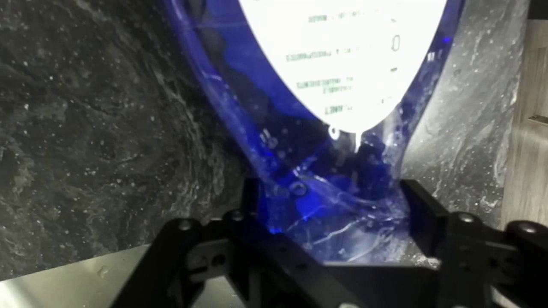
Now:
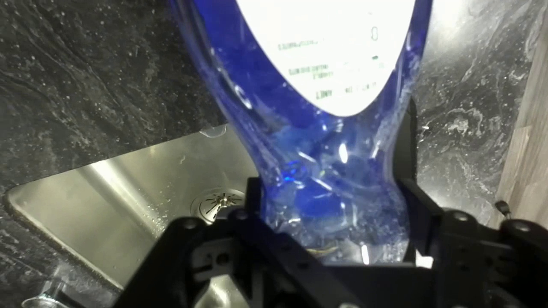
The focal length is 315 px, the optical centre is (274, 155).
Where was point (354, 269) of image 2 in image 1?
on the gripper
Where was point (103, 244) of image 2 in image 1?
out of view
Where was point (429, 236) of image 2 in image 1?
on the gripper
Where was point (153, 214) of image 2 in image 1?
out of view
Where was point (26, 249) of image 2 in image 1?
out of view
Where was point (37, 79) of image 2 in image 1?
out of view
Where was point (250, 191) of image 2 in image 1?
on the gripper
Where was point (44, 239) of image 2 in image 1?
out of view
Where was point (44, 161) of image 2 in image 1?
out of view
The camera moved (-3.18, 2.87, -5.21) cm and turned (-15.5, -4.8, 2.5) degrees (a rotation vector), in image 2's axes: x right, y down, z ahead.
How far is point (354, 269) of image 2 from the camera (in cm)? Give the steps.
In image 1: it moves with the camera, so can't triangulate
Depth by eye ≈ 9.4 cm
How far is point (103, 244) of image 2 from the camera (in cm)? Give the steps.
In image 1: out of view, so can't triangulate
Depth by eye ≈ 41.7 cm
